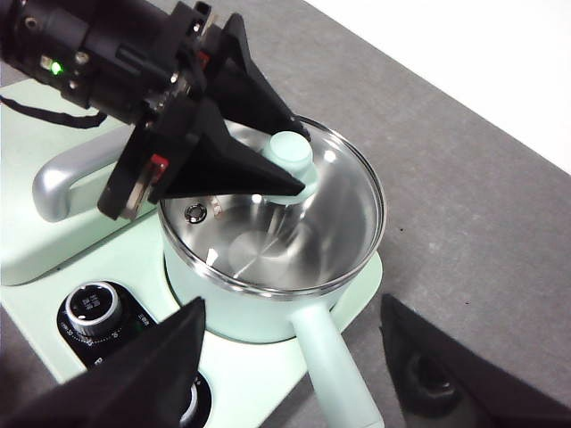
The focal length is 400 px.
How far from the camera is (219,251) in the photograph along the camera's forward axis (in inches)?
13.42

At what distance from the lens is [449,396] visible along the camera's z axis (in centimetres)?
7.9

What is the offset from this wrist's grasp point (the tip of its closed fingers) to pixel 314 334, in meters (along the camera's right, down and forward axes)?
(0.013, 0.047, 0.129)

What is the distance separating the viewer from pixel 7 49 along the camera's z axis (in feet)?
0.58

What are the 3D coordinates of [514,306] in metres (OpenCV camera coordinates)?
(0.239, 0.101, 0.437)

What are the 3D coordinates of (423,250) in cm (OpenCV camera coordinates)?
(14.9, 4.3, 45.9)

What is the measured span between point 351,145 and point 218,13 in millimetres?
473

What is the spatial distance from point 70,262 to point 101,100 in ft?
0.56

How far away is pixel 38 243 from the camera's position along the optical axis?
28.3cm

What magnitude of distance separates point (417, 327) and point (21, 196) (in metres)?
0.31

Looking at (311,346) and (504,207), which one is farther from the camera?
(504,207)

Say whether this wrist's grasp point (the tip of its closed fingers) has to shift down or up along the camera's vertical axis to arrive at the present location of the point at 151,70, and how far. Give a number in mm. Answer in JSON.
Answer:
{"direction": "up", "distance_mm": 92}

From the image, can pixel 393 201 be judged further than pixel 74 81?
Yes

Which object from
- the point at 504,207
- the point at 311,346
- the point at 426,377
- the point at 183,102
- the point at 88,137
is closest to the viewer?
the point at 426,377

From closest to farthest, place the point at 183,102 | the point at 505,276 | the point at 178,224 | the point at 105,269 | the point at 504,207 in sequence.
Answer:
1. the point at 183,102
2. the point at 178,224
3. the point at 105,269
4. the point at 505,276
5. the point at 504,207

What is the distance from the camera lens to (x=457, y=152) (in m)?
0.57

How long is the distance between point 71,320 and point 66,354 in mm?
26

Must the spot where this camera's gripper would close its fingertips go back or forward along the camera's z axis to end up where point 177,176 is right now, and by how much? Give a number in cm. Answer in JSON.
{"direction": "forward", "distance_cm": 8.5}

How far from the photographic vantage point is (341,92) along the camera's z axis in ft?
1.99

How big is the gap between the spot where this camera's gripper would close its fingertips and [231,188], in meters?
0.12

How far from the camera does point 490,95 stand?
0.62 meters

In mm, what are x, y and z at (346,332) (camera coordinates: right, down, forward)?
(51, 114, 382)

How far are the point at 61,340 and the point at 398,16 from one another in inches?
25.12

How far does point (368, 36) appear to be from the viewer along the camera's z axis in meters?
0.70

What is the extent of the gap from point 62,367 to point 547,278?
0.49 m

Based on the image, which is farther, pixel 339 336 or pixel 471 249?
pixel 471 249

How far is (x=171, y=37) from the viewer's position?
0.18 meters
